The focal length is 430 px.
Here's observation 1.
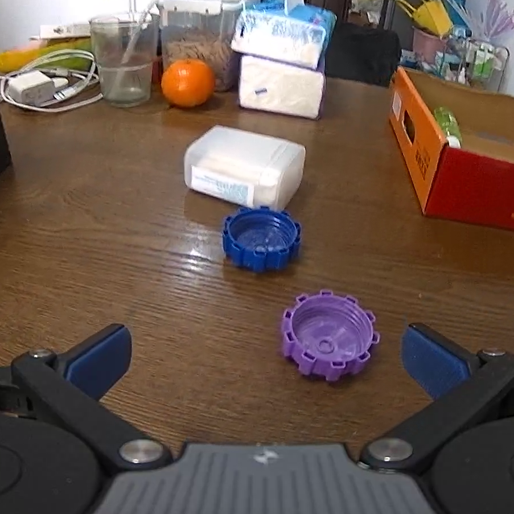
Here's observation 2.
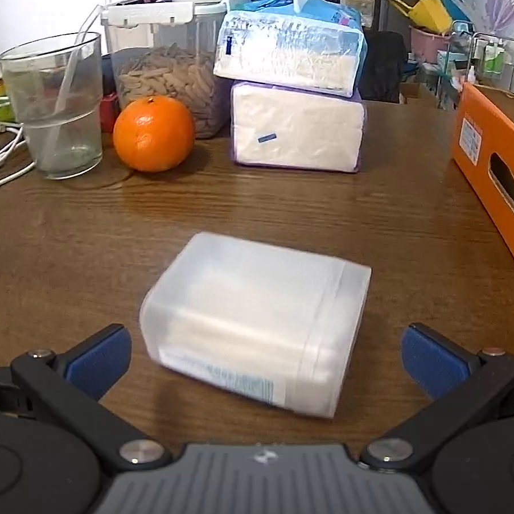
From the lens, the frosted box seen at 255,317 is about sixteen centimetres away.
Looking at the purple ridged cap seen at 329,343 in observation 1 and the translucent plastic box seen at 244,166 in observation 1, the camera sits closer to the purple ridged cap.
